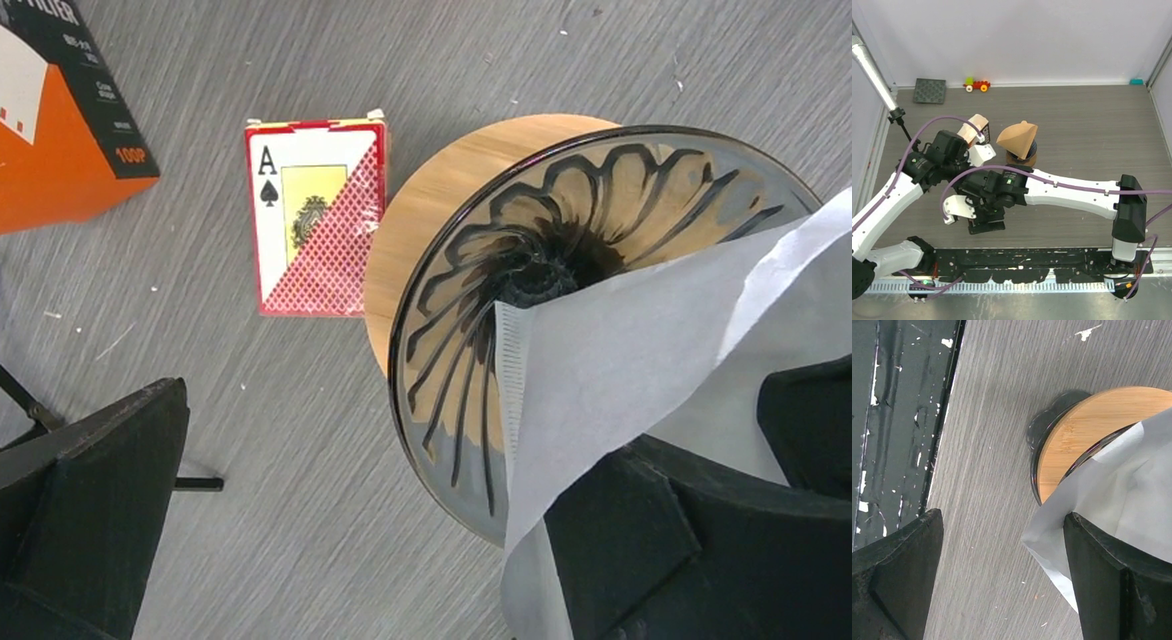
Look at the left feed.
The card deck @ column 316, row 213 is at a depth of 27.2 cm.
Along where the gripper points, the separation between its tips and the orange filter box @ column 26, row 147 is 9.9 cm.
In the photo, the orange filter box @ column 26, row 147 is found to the left of the gripper.
